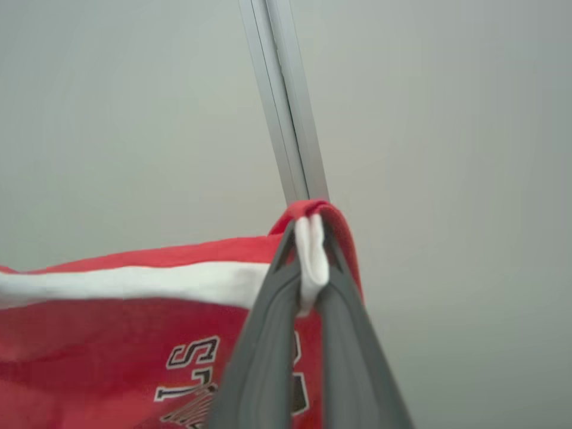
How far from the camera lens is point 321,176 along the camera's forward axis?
0.44 m

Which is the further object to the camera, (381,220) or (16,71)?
(16,71)

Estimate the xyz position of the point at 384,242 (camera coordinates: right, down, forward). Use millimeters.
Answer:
(152, 43, 441)

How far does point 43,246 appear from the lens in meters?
0.65

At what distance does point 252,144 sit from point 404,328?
38.8 centimetres

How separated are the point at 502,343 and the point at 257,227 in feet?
1.43

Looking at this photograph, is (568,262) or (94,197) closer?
(568,262)

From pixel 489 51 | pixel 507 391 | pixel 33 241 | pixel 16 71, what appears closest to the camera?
pixel 489 51

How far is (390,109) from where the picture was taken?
38.8 cm

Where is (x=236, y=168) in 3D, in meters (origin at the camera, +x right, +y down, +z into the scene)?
(-0.078, -0.074, 0.479)

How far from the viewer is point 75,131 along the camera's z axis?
551 mm

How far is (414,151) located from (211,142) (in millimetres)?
312

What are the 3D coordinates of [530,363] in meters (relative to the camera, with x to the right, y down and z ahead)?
(0.390, 0.239, 0.422)

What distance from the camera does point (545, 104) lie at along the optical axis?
331mm

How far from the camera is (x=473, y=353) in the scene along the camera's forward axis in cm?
44.5

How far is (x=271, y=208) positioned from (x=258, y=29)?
26.4 cm

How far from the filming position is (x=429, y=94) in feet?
1.21

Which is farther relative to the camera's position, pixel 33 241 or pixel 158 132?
pixel 33 241

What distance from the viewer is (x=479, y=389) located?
0.46 m

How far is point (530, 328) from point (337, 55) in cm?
49.8

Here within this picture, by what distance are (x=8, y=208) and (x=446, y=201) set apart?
0.86 m

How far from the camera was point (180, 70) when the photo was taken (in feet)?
1.53

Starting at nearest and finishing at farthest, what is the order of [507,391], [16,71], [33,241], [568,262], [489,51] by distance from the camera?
[489,51] < [568,262] < [507,391] < [16,71] < [33,241]
